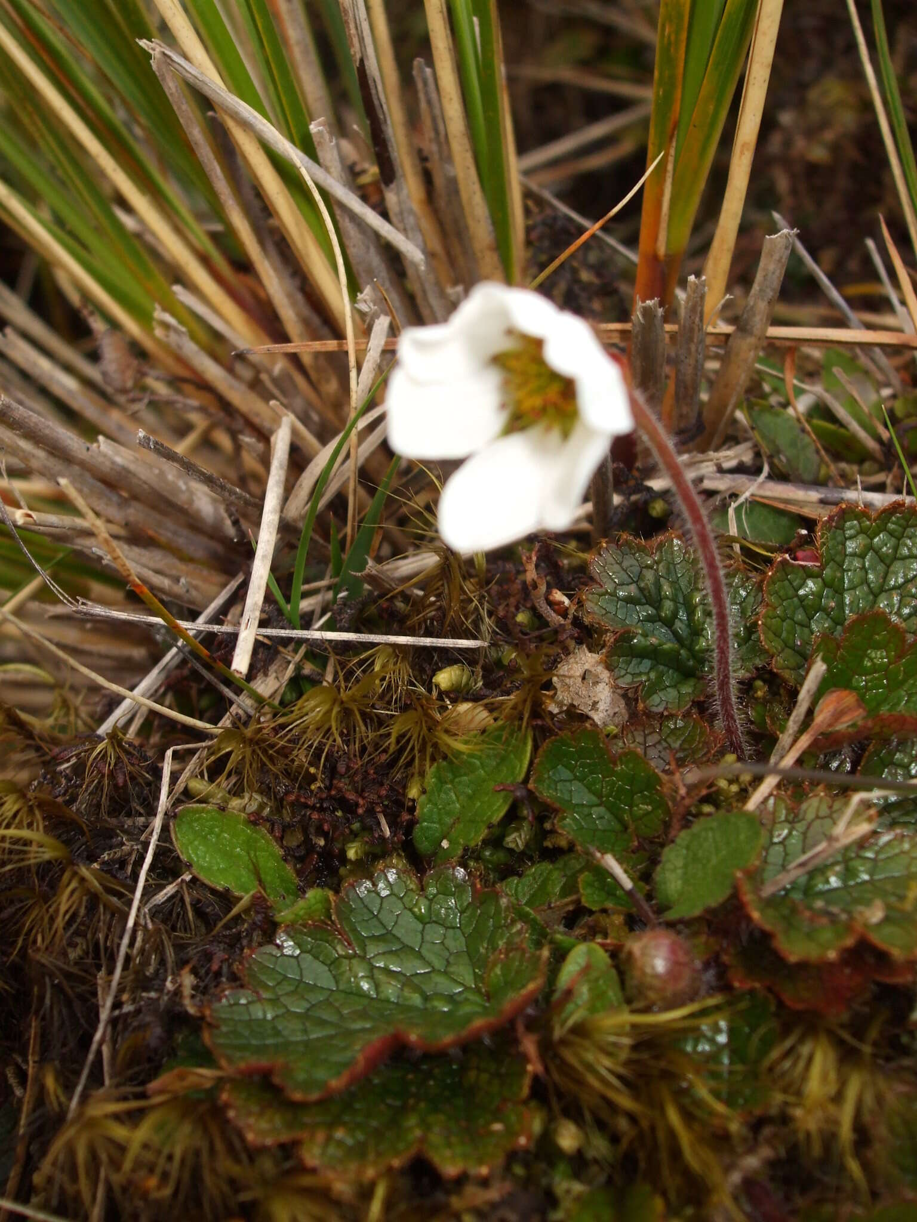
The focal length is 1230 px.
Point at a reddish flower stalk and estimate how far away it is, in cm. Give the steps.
Location: (708, 567)
Edges: (639, 395), (741, 758)
Size in the image = √((741 − 639)² + (758 − 395)²) = 377 px
True size ≈ 3.5 cm
Depth = focal length × true size ÷ size in the image = 1230 × 3.5 ÷ 377 = 11.4 cm
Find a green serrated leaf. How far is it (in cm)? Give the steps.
Location: (378, 983)
Edges: (212, 1046), (525, 926)
Size in the image = √((525 − 212)² + (1046 − 926)²) = 335 px
True size ≈ 3.1 cm
Depth = focal length × true size ÷ size in the image = 1230 × 3.1 ÷ 335 = 11.4 cm
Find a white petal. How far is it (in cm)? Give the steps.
Location: (519, 488)
Edges: (439, 530), (609, 438)
Size in the image = √((609 − 439)² + (530 − 438)²) = 193 px
True size ≈ 1.6 cm
Depth = focal length × true size ÷ size in the image = 1230 × 1.6 ÷ 193 = 10.2 cm
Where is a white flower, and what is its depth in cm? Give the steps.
Location: (504, 420)
Edges: (499, 286), (511, 540)
Size in the image = √((511 − 499)² + (540 − 286)²) = 254 px
True size ≈ 2.1 cm
Depth = focal length × true size ÷ size in the image = 1230 × 2.1 ÷ 254 = 10.2 cm
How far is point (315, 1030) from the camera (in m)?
0.109
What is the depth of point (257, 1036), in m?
0.108
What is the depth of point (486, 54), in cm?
13.7
